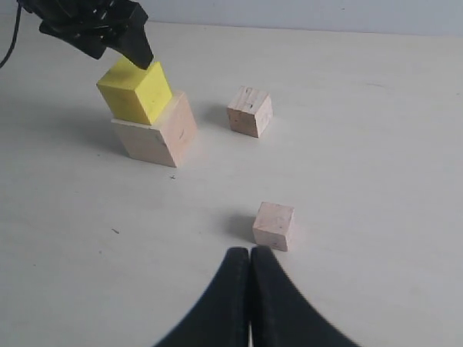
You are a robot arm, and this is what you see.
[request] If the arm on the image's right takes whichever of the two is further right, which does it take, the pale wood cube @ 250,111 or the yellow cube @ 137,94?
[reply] the pale wood cube
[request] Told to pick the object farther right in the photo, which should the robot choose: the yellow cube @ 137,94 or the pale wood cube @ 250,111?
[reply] the pale wood cube
